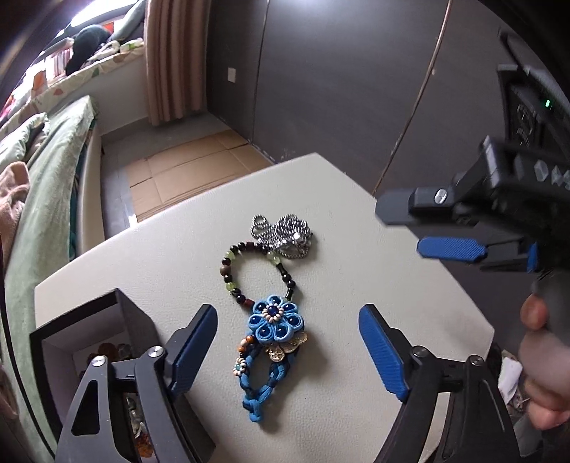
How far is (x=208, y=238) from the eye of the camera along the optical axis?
7.85 inches

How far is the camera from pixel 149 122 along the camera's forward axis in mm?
1120

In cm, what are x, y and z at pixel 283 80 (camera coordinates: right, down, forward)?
(-1.5, -66.4, 68.7)

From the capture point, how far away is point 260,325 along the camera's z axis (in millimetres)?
143

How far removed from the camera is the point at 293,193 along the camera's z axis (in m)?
0.25

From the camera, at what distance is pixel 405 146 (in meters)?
0.48

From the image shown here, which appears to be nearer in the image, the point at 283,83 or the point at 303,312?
the point at 303,312

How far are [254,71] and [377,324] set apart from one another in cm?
111.8

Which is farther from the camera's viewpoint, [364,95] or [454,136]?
[364,95]

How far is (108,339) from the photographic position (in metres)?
0.12

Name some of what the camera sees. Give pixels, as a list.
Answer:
- dark open-topped box (89, 331)

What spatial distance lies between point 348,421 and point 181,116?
64.56 inches

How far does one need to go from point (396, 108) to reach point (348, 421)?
0.64 meters

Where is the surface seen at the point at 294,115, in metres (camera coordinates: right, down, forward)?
(0.029, -0.518, 0.751)

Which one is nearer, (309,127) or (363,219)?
(363,219)

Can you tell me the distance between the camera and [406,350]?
6.9cm

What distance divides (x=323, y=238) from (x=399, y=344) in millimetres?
152

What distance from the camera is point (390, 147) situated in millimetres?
518
